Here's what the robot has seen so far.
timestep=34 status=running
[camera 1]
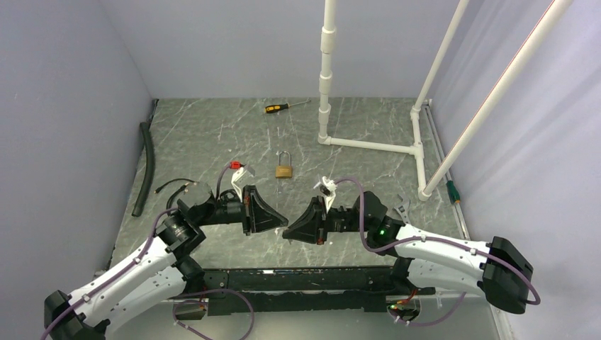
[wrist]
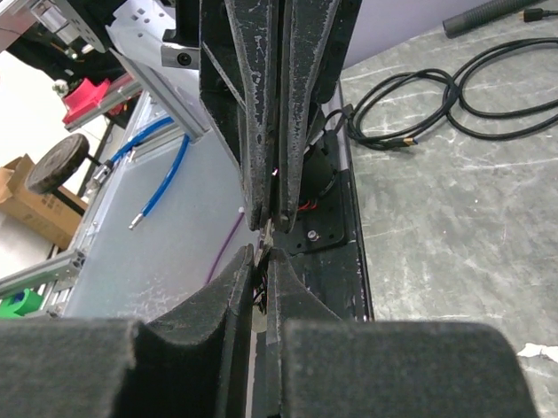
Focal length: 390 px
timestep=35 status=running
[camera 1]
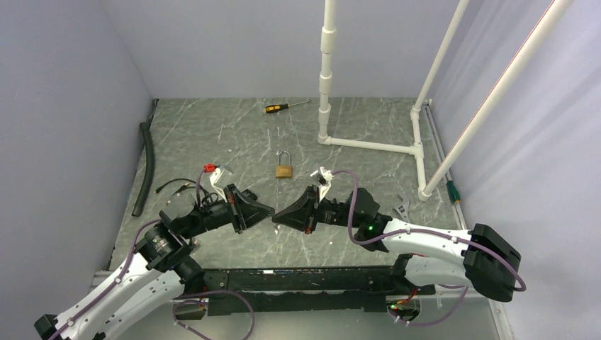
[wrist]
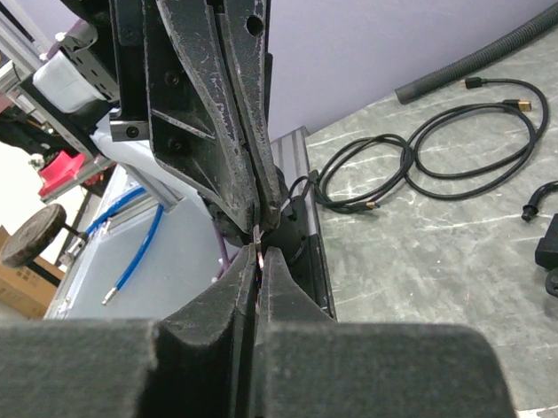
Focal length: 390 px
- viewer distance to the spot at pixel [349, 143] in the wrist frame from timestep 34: 53 centimetres.
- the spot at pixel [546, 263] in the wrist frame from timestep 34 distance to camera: 31 centimetres.
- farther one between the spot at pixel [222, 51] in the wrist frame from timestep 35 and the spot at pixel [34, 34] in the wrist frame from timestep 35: The spot at pixel [34, 34] in the wrist frame from timestep 35.
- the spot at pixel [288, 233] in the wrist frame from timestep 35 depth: 47 centimetres.
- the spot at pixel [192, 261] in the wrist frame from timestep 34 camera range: 54 centimetres.
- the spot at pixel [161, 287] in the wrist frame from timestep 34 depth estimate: 53 centimetres.
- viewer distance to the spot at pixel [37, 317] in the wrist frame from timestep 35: 246 centimetres.
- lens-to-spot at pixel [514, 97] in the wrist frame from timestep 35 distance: 49 centimetres.
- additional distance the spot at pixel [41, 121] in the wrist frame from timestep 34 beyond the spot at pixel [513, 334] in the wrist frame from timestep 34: 254 centimetres.
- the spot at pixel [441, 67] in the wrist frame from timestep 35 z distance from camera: 58 centimetres.
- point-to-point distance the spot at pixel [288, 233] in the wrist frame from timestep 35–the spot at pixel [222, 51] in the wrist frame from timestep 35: 33 centimetres.
